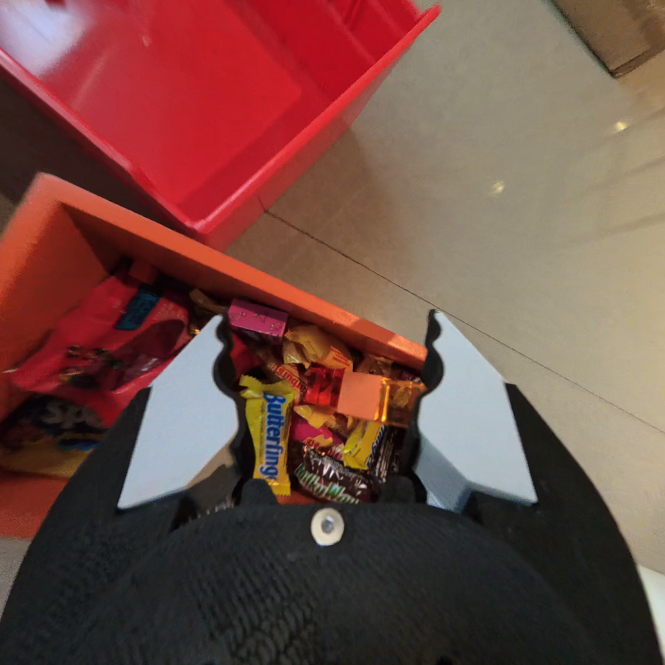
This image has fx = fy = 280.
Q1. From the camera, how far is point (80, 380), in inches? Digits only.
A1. 5.4

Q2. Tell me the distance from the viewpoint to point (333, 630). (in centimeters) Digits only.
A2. 3.9

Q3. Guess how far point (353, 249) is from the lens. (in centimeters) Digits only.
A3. 26.3

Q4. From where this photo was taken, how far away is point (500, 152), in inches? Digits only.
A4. 13.4

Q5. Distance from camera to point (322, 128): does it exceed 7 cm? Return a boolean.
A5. true

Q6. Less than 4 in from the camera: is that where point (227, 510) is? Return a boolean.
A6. true

